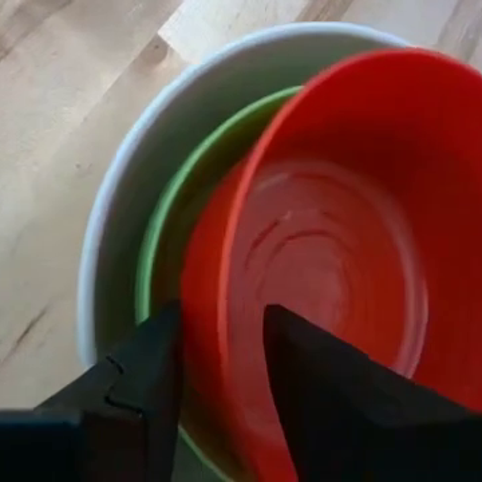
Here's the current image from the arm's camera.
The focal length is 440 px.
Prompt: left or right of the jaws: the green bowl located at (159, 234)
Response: left

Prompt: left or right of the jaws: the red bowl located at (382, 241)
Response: right

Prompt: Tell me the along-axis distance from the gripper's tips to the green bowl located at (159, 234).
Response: 1.5 cm

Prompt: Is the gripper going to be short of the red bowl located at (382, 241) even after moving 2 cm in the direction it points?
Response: yes

